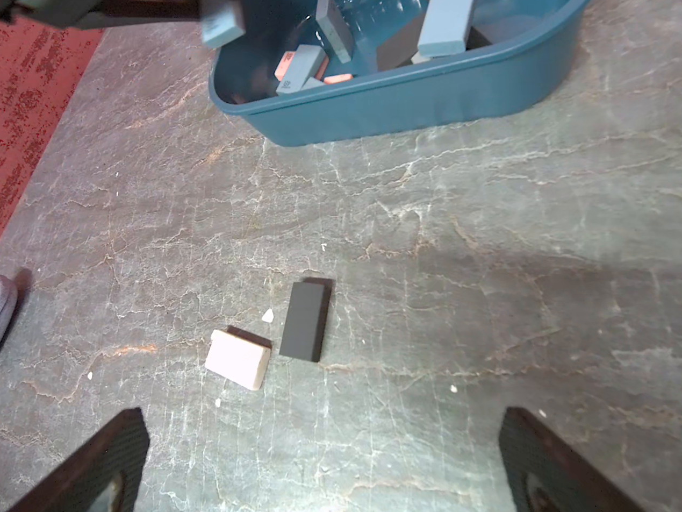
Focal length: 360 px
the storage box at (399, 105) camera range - 21.1 cm.
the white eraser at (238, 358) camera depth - 24.1 cm.
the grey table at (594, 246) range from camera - 18.3 cm.
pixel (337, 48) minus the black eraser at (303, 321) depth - 5.1 cm.
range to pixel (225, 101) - 25.3 cm.
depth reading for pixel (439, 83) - 18.8 cm.
